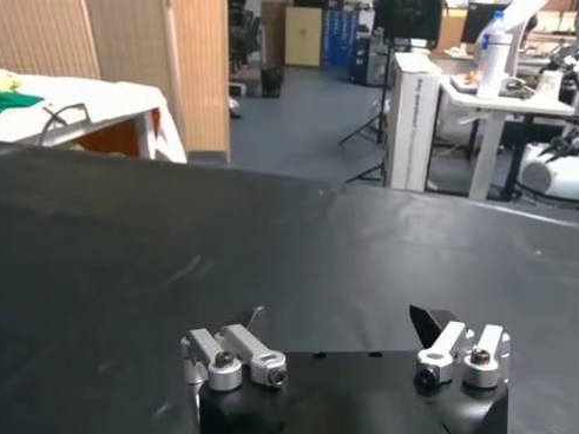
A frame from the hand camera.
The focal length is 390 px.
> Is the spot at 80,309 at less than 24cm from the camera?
no
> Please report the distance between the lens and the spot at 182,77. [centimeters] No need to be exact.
That's 249cm.
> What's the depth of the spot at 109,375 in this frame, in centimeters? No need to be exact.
That's 29cm.
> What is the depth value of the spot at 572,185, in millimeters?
2278mm.
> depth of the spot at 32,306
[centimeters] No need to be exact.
I'd say 35cm.
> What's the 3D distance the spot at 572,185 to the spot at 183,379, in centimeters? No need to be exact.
Just about 273cm.
